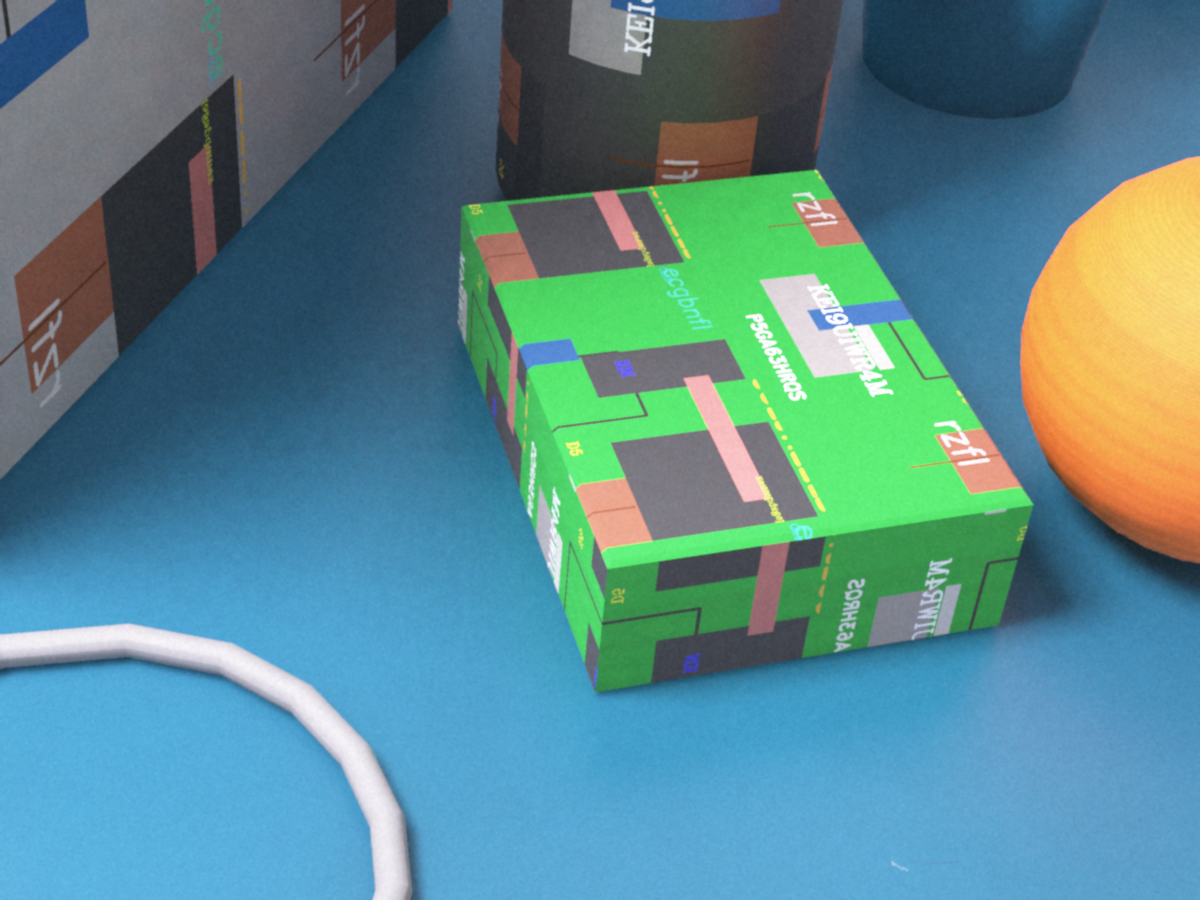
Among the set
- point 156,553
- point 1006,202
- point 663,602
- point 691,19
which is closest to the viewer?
point 663,602

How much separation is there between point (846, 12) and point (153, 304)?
189mm

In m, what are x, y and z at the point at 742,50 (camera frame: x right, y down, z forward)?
(0.024, -0.069, 0.343)

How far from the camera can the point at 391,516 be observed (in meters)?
0.323

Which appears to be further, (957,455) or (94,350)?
(94,350)

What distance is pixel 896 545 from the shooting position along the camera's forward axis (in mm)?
294

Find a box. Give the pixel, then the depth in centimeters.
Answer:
[730, 428], 30.3 centimeters

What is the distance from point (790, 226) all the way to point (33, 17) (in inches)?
5.11

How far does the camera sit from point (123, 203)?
334 mm

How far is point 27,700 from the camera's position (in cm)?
28.9

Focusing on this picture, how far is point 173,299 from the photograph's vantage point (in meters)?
0.362

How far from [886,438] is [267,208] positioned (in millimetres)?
143

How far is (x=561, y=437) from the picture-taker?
0.982 feet

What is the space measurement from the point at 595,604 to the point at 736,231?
0.084m

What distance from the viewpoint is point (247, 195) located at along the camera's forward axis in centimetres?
37.7

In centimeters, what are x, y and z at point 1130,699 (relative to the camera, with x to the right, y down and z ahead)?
(8.1, 3.8, 30.4)

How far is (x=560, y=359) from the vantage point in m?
0.313
